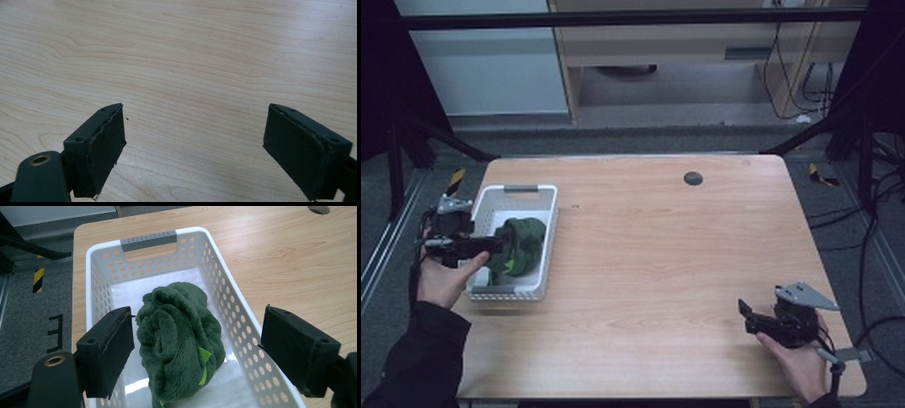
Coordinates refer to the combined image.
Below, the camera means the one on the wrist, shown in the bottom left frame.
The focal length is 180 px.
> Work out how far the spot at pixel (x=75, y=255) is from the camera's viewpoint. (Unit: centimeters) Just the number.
34.3
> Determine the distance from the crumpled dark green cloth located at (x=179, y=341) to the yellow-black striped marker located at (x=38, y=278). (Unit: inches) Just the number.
48.9
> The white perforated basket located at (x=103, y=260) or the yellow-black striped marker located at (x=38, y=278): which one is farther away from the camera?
yellow-black striped marker
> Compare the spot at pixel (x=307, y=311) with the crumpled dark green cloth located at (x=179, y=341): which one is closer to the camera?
crumpled dark green cloth located at (x=179, y=341)
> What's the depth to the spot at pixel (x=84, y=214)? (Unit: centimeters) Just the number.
126.0
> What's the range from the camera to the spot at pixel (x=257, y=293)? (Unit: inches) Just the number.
11.8
